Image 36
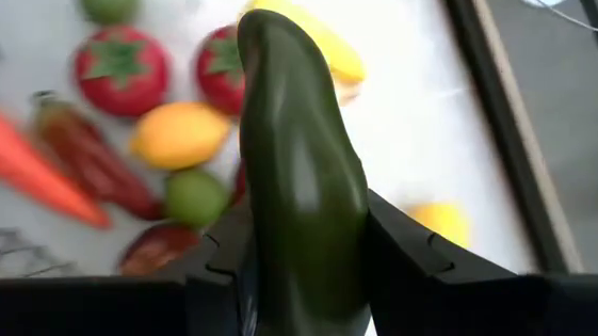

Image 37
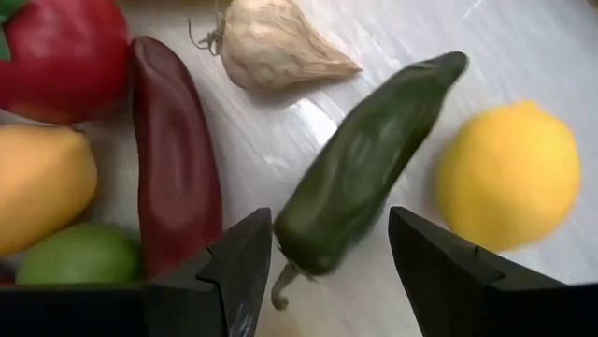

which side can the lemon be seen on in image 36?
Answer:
right
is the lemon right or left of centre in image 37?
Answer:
right
